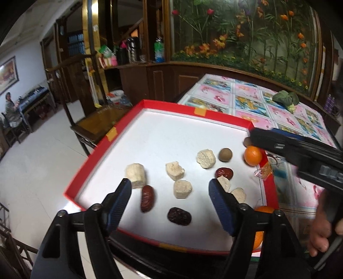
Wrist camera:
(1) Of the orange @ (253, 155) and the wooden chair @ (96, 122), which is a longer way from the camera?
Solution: The wooden chair
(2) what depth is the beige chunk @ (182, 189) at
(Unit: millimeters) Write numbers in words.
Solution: One hundred forty-eight millimetres
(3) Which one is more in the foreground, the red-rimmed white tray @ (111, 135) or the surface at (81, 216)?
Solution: The surface at (81, 216)
